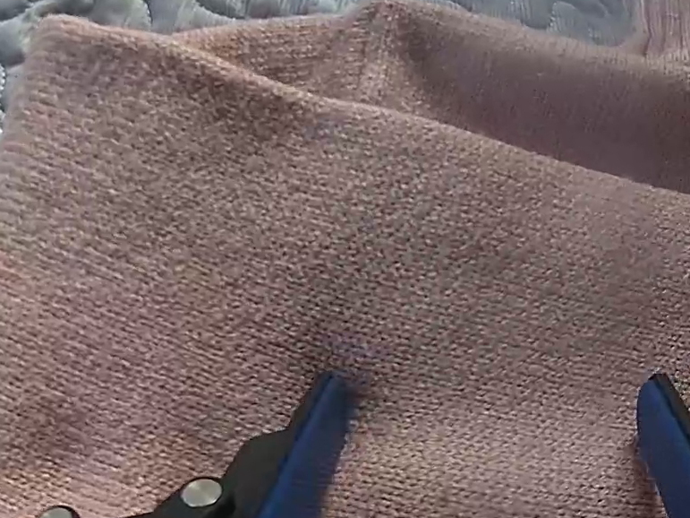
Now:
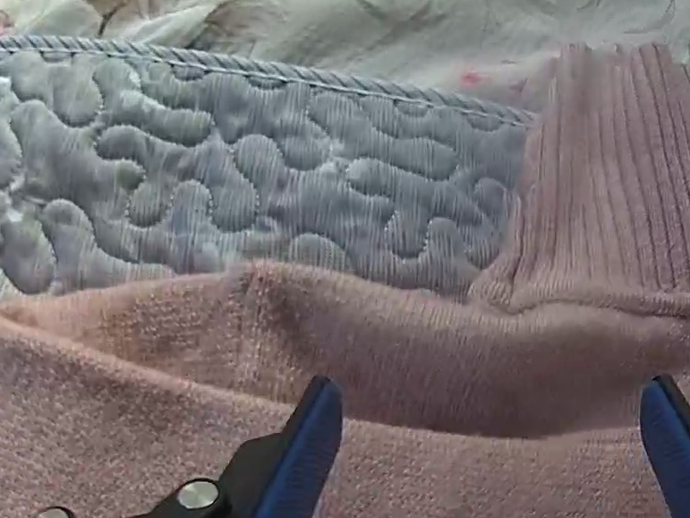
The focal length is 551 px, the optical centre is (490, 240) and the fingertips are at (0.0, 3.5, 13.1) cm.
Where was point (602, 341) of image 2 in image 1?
out of view
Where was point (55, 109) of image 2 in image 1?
out of view
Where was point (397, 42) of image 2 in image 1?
out of view
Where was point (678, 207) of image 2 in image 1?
out of view
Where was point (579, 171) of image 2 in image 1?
out of view
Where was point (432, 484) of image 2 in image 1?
[586, 218]
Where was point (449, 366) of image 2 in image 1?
[596, 98]
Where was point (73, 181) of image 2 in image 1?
out of view
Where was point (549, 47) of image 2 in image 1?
out of view
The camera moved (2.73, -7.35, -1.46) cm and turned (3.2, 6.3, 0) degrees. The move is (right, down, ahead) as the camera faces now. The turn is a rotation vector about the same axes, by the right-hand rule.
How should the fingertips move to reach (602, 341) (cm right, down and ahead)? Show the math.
Same point in image 1: out of view, so can't triangulate
Estimated depth: about 20.0 cm
Right of the camera: about 4.2 cm
Down from the camera: about 3.8 cm
Offset = (right, down, depth) - fingertips = (4.2, 3.8, 20.0) - (0.0, 3.5, 13.1) = (4.2, 0.3, 6.9) cm
Would the fingertips close on that exact spot? no
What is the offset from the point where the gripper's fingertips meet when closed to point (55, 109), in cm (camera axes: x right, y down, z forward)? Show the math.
Same point in image 1: out of view, so can't triangulate
Estimated depth: about 16.3 cm
Right of the camera: about -17.2 cm
Down from the camera: about -5.2 cm
Offset = (right, down, depth) - fingertips = (-17.2, -5.2, 16.3) - (0.0, 3.5, 13.1) = (-17.2, -8.7, 3.2) cm
Would the fingertips close on that exact spot? no
